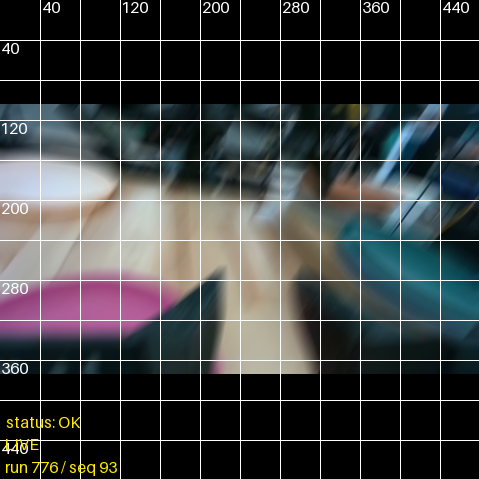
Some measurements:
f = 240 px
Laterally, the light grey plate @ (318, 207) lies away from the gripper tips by 12 cm to the right.
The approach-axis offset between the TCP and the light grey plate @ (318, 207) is 30 cm.
